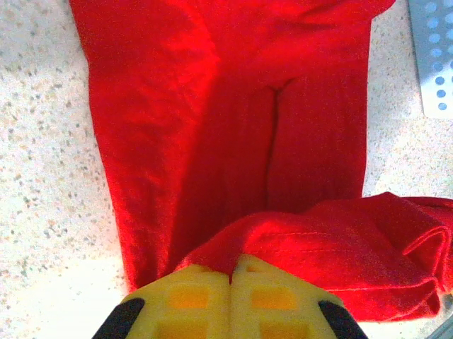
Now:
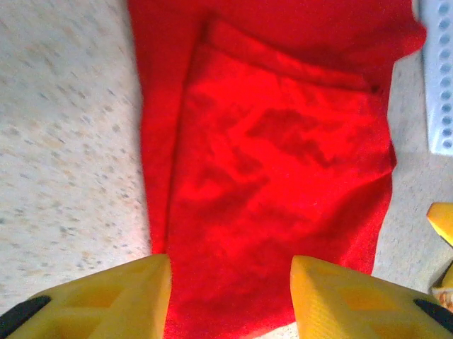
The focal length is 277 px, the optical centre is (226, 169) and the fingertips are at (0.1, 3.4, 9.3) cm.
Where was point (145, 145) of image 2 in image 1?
[97, 119]
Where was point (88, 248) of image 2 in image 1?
[53, 217]
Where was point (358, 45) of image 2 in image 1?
[321, 6]
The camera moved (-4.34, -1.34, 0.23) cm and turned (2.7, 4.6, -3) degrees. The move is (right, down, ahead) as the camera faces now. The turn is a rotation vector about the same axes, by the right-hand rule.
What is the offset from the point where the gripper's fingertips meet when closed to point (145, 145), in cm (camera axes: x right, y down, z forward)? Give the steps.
In image 1: (97, 119)
Lens distortion: small
With the camera's turn undone = (97, 119) rotated by (-2.7, -4.6, 3) degrees = (73, 123)
Shift in x = 73 − 145 = -72 px
Pixels from centre = 73 − 226 = -153 px
Depth = (focal length × move right − pixels from centre × move ahead) / shift = (277 × (-4.34) − (-153) × 0.23) / (-72) = (-1202.18 − (-35.19)) / (-72) = -1166.99 / (-72) = 16.2 cm
Right of the camera = (x − centre x) × depth / focal length = (145 − 226) × 16.2 / 277 = -4.7 cm
Down from the camera = (y − centre y) × depth / focal length = (145 − 169) × 16.2 / 277 = -1.4 cm
Offset = (right, down, depth) − fingertips = (-4.7, -1.4, 16.2) − (0.1, 3.4, 9.3) = (-4.8, -4.8, 6.9) cm
Between the fingers? no
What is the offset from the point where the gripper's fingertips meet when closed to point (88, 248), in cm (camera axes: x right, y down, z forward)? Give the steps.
In image 1: (53, 217)
Lens distortion: small
With the camera's turn undone = (53, 217) rotated by (-2.7, -4.6, 3) degrees = (16, 223)
Shift in x = 16 − 88 = -72 px
Pixels from centre = 16 − 226 = -210 px
Depth = (focal length × move right − pixels from centre × move ahead) / shift = (277 × (-4.34) − (-210) × 0.23) / (-72) = (-1202.18 − (-48.3)) / (-72) = -1153.88 / (-72) = 16.0 cm
Right of the camera ≈ -8.1 cm
Down from the camera ≈ 4.7 cm
Offset = (right, down, depth) − fingertips = (-8.1, 4.7, 16.0) − (0.1, 3.4, 9.3) = (-8.2, 1.3, 6.7) cm
Between the fingers? no
